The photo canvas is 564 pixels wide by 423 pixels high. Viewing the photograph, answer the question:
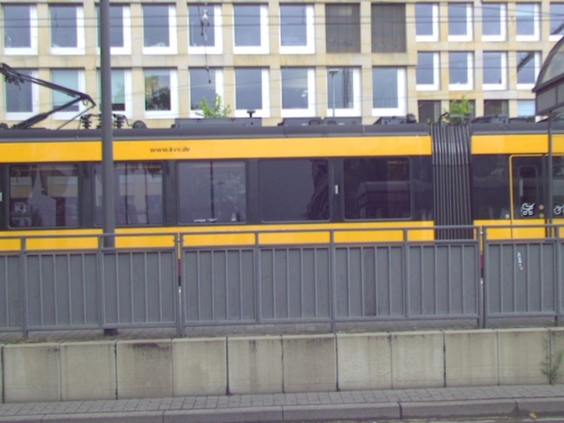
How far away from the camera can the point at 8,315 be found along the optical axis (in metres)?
5.89

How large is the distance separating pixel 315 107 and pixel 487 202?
86.4ft

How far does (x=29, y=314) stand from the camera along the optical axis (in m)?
5.94

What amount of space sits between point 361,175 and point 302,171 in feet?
4.19

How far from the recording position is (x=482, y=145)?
46.6ft

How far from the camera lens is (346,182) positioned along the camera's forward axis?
13992 mm

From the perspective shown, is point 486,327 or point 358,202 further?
point 358,202

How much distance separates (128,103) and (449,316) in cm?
3570

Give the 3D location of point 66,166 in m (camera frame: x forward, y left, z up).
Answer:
(13.80, 4.48, 0.91)

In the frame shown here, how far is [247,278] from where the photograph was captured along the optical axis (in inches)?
238

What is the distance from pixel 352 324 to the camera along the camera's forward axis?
6313 mm

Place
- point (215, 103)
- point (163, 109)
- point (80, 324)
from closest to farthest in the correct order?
point (80, 324)
point (215, 103)
point (163, 109)

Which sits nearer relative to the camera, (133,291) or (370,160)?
(133,291)

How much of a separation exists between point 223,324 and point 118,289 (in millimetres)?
1010

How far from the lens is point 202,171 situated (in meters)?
16.3

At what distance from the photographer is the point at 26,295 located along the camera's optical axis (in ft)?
19.5

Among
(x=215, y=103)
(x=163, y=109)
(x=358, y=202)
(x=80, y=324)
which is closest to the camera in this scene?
(x=80, y=324)

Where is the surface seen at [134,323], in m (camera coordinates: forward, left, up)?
(5.97, 1.35, -0.99)

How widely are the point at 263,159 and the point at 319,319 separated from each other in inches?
326

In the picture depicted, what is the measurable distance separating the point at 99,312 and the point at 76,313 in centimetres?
21

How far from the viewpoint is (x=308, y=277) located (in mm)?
6068

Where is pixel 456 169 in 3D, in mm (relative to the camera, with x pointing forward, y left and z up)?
(14256, -3771, 871)
